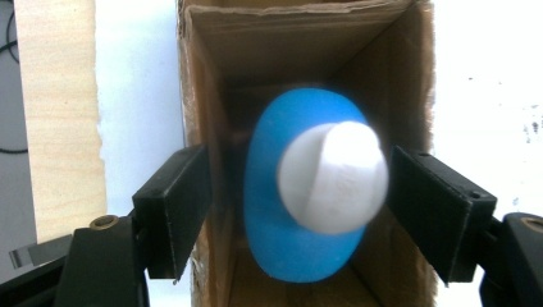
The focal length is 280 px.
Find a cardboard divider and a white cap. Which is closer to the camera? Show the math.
Cardboard divider: at (350, 47), depth: about 15.4 cm
White cap: at (332, 172), depth: about 7.6 cm
Comparison: 7.6 < 15.4
Closer to the camera: white cap
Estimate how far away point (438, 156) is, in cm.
28.1
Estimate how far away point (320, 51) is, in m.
0.158
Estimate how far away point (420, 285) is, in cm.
11.4
